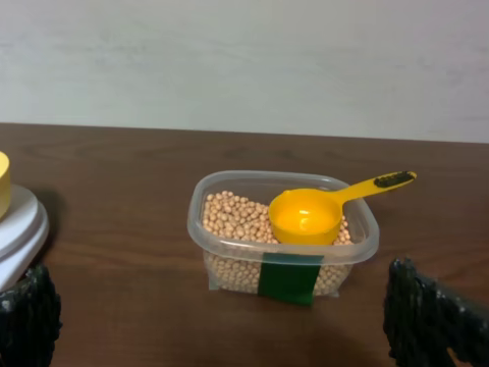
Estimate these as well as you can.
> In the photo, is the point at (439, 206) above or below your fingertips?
above
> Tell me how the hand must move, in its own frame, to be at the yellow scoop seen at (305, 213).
80 mm to the right; 78 mm down; 187 mm forward
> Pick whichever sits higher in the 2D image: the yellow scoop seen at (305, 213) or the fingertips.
the yellow scoop seen at (305, 213)
